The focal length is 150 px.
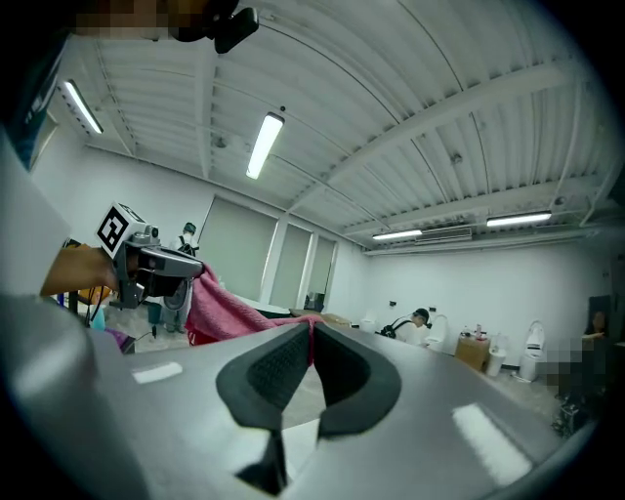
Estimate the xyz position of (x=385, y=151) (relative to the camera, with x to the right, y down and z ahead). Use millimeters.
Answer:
(849, -1098, 1355)

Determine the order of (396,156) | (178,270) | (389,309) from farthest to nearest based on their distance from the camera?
(389,309) > (396,156) > (178,270)

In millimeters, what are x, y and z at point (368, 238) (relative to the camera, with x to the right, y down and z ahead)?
(1979, -390, 4673)

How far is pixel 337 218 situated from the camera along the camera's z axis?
387.7 cm

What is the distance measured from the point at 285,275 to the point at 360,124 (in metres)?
3.45

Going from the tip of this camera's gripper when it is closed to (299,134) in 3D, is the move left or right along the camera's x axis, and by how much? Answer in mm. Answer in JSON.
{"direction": "left", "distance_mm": 114}

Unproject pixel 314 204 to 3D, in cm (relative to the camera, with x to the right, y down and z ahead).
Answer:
(14.5, -108.3, 338.3)

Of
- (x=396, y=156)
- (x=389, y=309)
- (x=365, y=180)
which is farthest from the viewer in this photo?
(x=389, y=309)

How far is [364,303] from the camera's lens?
193.65 inches

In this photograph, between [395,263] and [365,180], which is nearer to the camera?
[365,180]

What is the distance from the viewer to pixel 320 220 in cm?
401.3

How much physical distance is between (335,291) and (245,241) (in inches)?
115.92

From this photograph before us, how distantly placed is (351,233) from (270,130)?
339.8 cm

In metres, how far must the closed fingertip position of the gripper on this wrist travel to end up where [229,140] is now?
2.15

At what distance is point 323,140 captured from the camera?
164.3 centimetres

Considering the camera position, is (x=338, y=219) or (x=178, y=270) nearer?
(x=178, y=270)

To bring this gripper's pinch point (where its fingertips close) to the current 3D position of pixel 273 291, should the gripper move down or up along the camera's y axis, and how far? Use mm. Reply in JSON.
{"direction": "down", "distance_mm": 977}

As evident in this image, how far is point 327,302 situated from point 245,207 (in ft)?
11.31

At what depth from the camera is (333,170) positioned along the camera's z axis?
2116mm

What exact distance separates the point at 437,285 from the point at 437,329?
113.5 cm

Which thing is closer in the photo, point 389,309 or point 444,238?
point 444,238

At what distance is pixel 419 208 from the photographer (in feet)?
8.16

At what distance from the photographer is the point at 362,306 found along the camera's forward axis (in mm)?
4959

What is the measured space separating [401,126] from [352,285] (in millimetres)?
4472

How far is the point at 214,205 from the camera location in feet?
9.68

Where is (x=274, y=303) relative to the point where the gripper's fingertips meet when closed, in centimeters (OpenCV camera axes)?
(-85.0, 128.2, 346.8)

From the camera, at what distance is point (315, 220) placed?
3.93m
